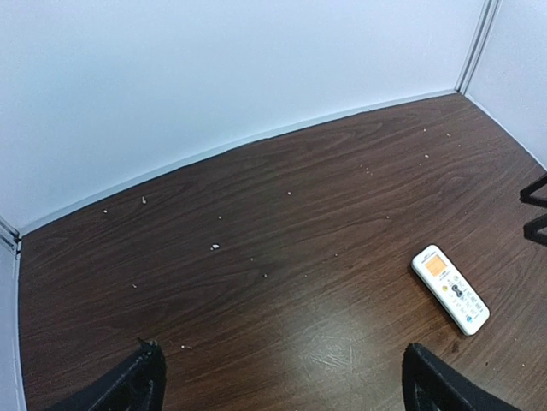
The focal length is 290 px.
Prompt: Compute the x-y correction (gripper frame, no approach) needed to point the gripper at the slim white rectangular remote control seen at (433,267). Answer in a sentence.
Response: The gripper should go 7.8 inches to the right and 4.6 inches down.

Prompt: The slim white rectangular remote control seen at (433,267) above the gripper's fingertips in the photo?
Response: Yes.

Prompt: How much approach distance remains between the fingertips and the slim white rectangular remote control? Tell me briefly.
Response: Approx. 8.6 inches.

